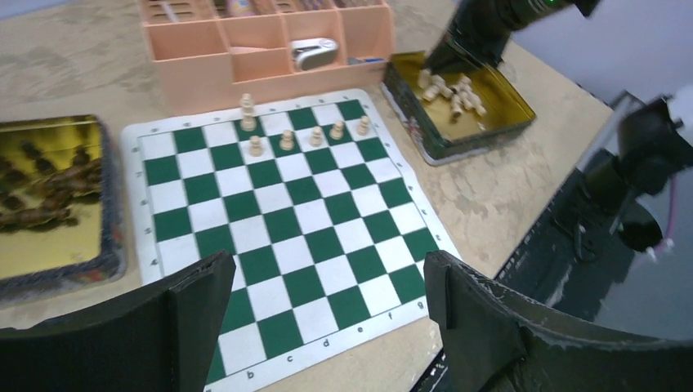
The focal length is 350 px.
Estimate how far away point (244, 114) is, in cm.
43.3
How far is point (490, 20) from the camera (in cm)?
37.5
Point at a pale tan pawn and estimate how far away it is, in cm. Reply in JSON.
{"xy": [287, 136], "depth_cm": 43.5}
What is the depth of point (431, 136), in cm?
45.5
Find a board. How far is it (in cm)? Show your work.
Location: (319, 214)
Endpoints: (143, 279), (407, 164)
Size in pixels = √((407 - 143)² + (279 - 164)²) = 288 px
True size ≈ 33.2 cm
Distance = focal length · true size / size in pixels = 350 · 33.2 / 288 = 40.3 cm
